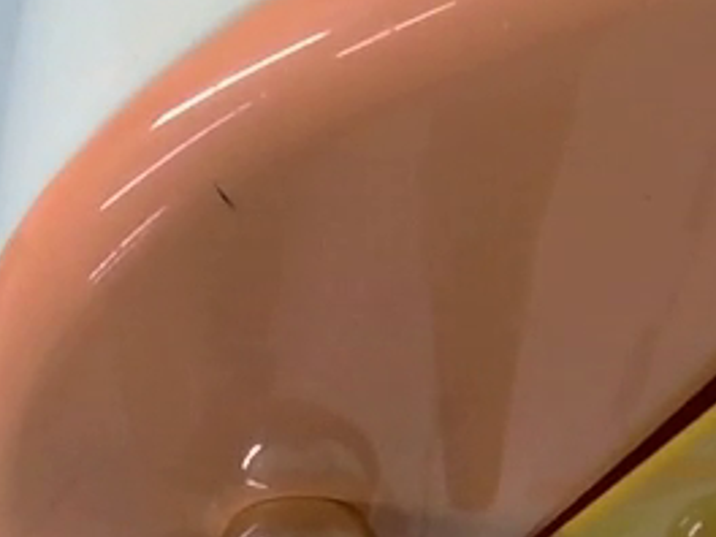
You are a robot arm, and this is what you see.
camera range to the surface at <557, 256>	9.9 centimeters
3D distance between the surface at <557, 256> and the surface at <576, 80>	2.1 centimeters
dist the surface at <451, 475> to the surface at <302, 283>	4.1 centimeters
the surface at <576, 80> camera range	8.3 centimeters
